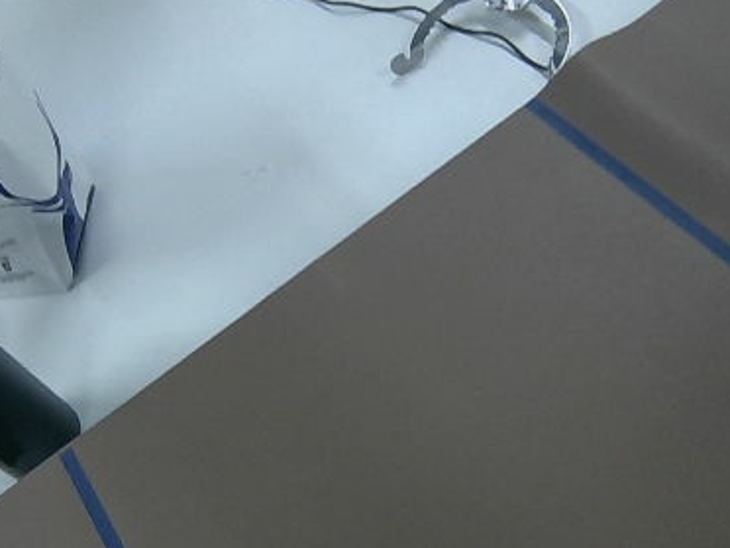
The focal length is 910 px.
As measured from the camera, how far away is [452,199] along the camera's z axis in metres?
0.63

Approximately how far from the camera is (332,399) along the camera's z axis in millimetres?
565

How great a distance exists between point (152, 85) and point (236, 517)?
0.54m

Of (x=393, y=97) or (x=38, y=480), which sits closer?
(x=38, y=480)

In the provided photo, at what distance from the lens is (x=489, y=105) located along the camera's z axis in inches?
31.91

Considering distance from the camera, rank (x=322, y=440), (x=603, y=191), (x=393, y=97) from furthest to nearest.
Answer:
(x=393, y=97)
(x=603, y=191)
(x=322, y=440)

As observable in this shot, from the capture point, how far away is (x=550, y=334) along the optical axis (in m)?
0.56

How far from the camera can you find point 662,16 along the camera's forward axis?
2.223 ft

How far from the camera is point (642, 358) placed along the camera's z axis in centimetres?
53.6

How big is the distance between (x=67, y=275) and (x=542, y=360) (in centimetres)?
44.7

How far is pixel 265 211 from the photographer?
2.640 ft

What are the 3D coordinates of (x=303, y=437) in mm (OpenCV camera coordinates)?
(-38, 100, 556)

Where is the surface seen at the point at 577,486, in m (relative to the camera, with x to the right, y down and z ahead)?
(0.118, 0.117, 0.502)

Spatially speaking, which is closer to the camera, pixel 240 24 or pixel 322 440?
pixel 322 440

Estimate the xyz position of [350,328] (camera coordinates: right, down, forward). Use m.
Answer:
(-0.010, 0.036, 0.592)

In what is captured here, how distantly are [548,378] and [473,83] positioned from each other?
368 millimetres

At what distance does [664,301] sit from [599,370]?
0.195ft

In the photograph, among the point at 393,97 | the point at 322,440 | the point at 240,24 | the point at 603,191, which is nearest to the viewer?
the point at 322,440

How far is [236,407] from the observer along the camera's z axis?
57.8 cm

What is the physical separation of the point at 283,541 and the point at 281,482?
0.04 metres

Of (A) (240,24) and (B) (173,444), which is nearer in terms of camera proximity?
(B) (173,444)

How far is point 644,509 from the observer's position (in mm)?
487

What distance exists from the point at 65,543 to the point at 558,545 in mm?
298
